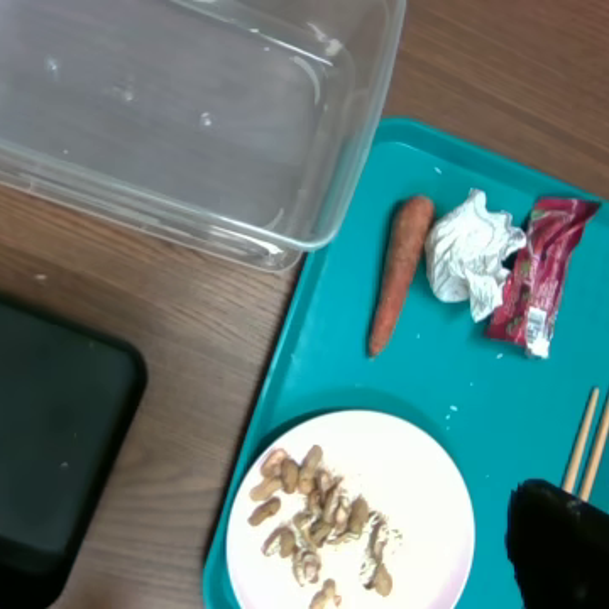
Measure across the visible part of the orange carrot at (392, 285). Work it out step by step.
Physical size ≈ 12.4 cm
Edges: (372, 356), (419, 197)
Size in pixels = √((419 − 372)² + (356 − 197)²) = 166 px
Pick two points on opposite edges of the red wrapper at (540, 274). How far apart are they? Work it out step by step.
Physical size ≈ 12.3 cm
Edges: (517, 343), (566, 199)
Size in pixels = √((566 − 517)² + (343 − 199)²) = 152 px
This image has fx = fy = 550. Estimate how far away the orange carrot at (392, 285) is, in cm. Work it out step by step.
Depth = focal length × physical size ÷ size in pixels = 550 × 12.4 ÷ 166 = 41.1 cm
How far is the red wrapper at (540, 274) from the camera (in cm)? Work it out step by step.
Depth = focal length × physical size ÷ size in pixels = 550 × 12.3 ÷ 152 = 44.5 cm
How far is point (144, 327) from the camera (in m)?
0.40
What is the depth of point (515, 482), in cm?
43.9
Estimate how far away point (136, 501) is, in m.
0.40
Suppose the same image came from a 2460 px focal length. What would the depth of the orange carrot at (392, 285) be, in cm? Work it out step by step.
Depth = focal length × physical size ÷ size in pixels = 2460 × 12.4 ÷ 166 = 183.8 cm
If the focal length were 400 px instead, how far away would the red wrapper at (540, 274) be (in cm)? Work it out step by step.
Depth = focal length × physical size ÷ size in pixels = 400 × 12.3 ÷ 152 = 32.4 cm
